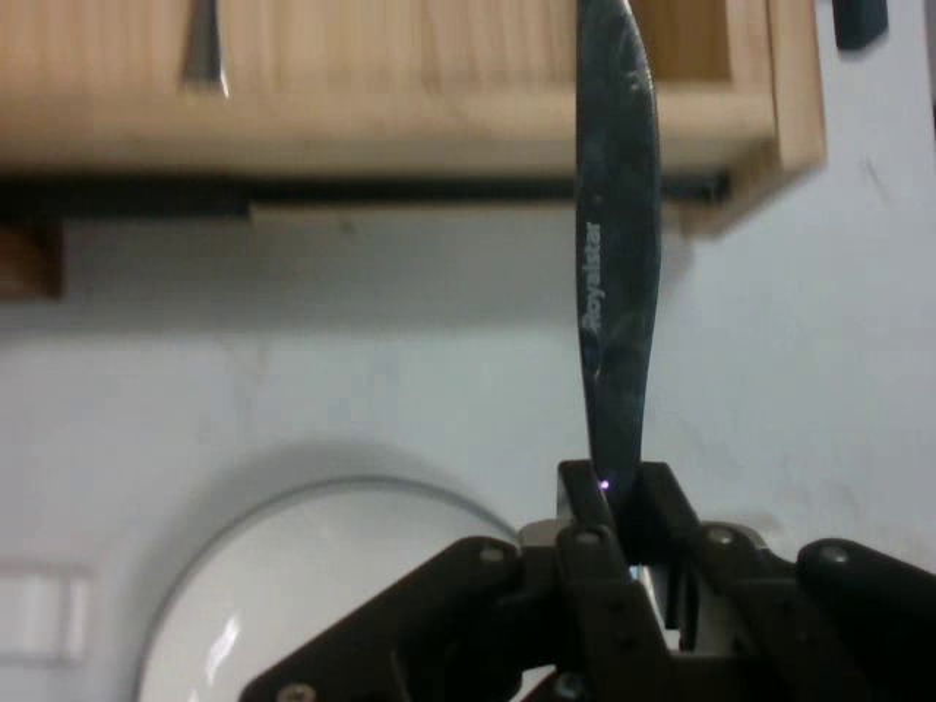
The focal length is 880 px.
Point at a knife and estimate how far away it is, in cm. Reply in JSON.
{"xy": [619, 182], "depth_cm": 17.1}
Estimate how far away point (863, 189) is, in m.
0.410
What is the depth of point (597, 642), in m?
0.102
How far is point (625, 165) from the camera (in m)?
0.170
